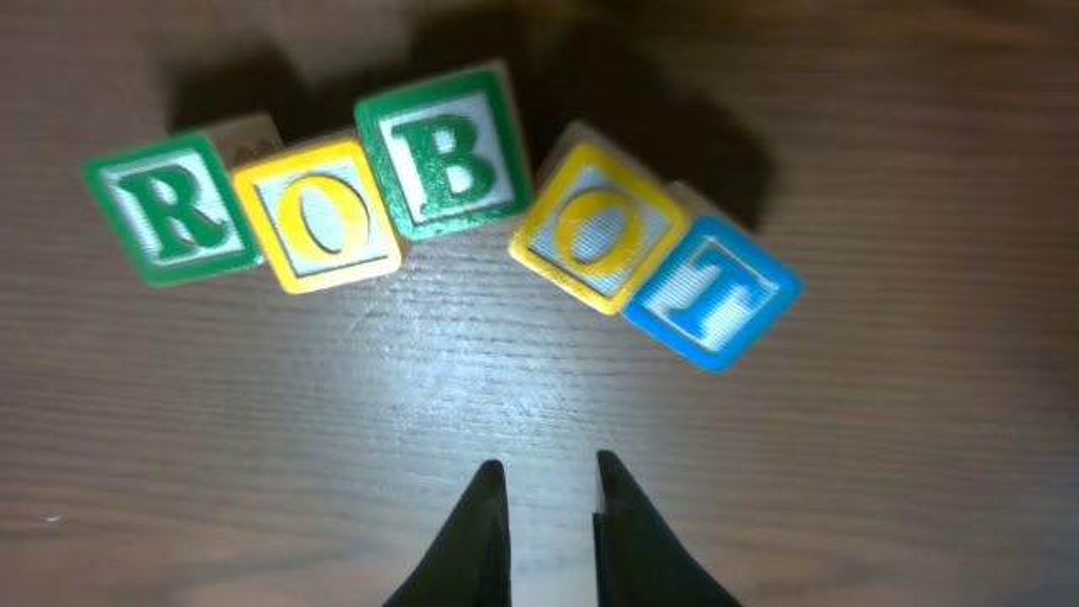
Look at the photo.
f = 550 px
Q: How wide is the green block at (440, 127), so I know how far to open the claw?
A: It measures about 3.1 cm.
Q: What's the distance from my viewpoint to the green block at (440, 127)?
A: I'd say 10.8 cm.
